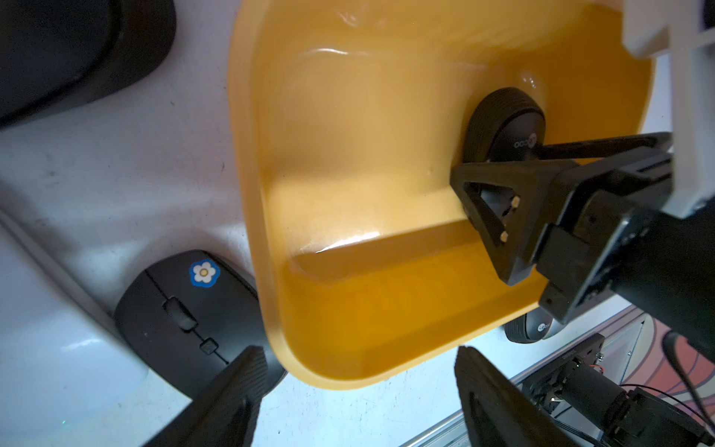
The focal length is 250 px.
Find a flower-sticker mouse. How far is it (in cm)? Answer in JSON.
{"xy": [205, 272], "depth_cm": 12.0}
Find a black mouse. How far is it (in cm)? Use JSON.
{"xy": [187, 314], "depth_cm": 11.7}
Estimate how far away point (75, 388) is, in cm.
11.1
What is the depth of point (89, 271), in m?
0.116
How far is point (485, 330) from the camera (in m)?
0.150
